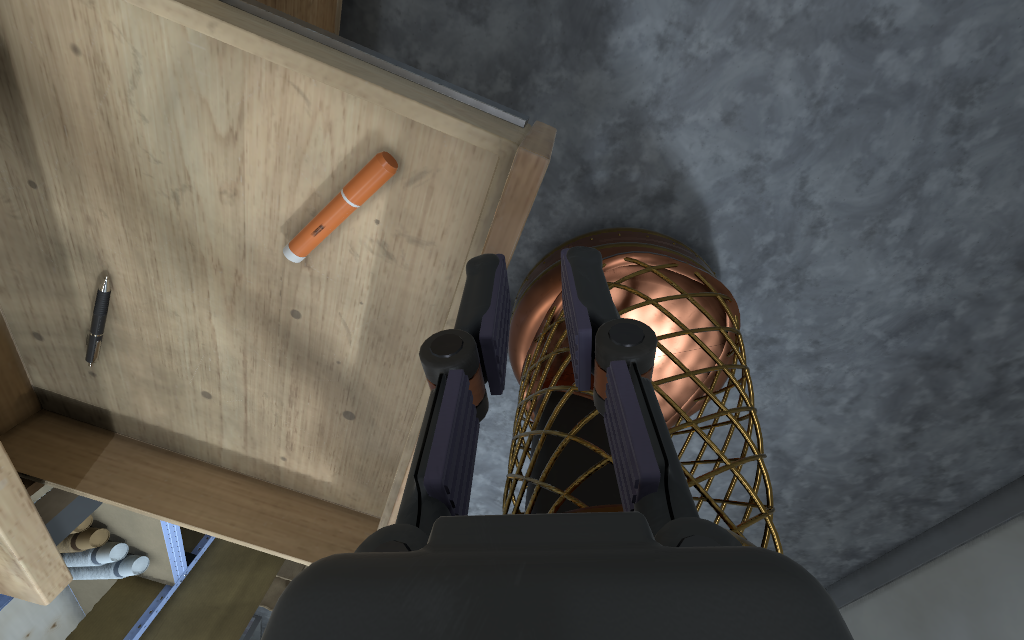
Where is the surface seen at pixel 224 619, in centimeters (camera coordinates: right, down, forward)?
(-90.1, 93.9, 127.5)

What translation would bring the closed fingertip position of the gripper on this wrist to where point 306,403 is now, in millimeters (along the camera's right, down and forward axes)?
(-229, 95, 302)

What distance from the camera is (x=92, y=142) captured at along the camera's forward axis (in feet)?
1.025

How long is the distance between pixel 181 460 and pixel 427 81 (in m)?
0.553

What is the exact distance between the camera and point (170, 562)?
1200 millimetres

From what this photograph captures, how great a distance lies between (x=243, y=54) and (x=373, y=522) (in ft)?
1.682

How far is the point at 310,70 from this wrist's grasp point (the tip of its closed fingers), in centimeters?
17.2

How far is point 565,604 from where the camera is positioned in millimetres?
47

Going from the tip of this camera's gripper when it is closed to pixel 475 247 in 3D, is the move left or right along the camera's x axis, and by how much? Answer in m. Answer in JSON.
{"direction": "left", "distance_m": 0.029}

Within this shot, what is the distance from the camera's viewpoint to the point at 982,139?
2.706 feet

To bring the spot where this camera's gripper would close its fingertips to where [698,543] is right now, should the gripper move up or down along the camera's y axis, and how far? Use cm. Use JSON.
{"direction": "down", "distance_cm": 3.9}

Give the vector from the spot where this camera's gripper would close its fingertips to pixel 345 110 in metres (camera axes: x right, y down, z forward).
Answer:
(-0.122, -0.138, 0.142)

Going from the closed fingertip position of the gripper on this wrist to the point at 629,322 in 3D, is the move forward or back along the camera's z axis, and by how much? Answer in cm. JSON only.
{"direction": "back", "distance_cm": 3.2}

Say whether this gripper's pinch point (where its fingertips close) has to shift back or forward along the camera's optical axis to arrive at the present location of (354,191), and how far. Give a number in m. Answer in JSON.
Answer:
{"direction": "forward", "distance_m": 0.154}

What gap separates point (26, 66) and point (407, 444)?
0.386m

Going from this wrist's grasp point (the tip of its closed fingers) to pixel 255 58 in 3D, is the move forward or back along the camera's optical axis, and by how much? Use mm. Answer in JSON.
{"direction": "forward", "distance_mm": 132}

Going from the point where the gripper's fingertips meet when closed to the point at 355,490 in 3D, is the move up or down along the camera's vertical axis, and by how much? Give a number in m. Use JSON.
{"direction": "down", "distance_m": 0.220}

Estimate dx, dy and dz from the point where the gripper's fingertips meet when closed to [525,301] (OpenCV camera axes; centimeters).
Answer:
(2.4, -3.8, 82.2)

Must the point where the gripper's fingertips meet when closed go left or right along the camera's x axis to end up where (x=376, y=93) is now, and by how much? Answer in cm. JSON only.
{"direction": "left", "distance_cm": 7.5}

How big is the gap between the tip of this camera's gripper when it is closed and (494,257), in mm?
21
